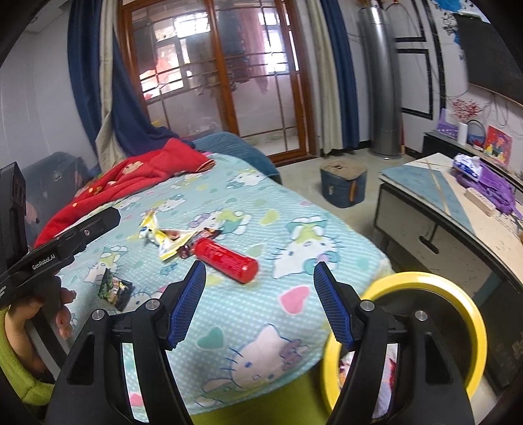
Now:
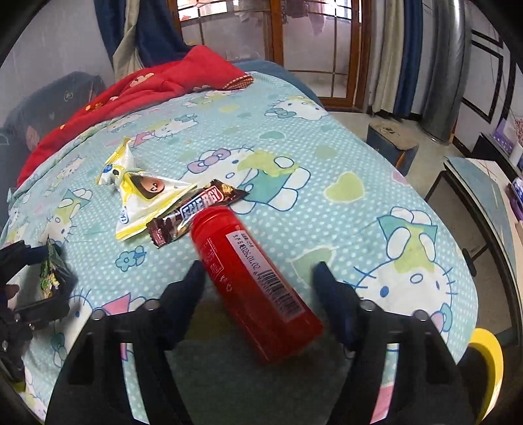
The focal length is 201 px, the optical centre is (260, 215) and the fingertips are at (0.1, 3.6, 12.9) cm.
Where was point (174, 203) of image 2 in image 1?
[188, 239]
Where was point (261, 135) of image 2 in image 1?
[225, 202]
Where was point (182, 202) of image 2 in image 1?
[192, 238]
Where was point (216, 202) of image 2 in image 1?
[207, 236]
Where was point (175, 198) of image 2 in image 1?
[188, 238]
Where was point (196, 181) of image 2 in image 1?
[196, 229]
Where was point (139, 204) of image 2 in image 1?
[170, 242]
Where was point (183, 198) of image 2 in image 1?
[192, 236]
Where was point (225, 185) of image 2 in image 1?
[210, 229]
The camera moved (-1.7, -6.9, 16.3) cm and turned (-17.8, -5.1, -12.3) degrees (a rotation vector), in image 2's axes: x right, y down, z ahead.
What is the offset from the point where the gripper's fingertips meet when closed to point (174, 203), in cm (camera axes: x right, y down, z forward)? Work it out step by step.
In image 1: (188, 239)
Lens distortion: small
Without the rotation = (188, 239) rotated by (17.8, 5.1, 12.3) degrees = (210, 163)
Disparity in y = 163 - 203 = -40 px
Pixels from centre = 163 - 215 = -52 px
Depth = (focal length · move down - pixels from centre · move ahead) / disparity = (201 · (-6.9) - (-52) · 16.3) / (-40) = (-1386.9 - (-847.6)) / (-40) = -539.3 / (-40) = 13.5 cm
Right of the camera ≈ -6.2 cm
Down from the camera ≈ -0.8 cm
Offset = (right, down, depth) - fingertips = (-6.2, -0.8, 13.5) - (0.1, 3.6, 12.9) = (-6.3, -4.4, 0.6) cm
Is that point where the fingertips would close? no
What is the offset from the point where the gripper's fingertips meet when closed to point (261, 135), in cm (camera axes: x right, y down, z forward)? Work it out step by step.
In image 1: (225, 202)
Lens distortion: small
Without the rotation = (225, 202) rotated by (17.8, 5.1, 12.3) degrees = (252, 131)
Disparity in x = 252 - 261 = -9 px, too small to triangulate
Depth ≈ 22.8 cm
Right of the camera ≈ 0.2 cm
Down from the camera ≈ -9.5 cm
Offset = (right, down, depth) - fingertips = (0.2, -9.5, 22.8) - (0.1, 3.6, 12.9) = (0.1, -13.1, 9.9) cm
Is that point where the fingertips would close? no
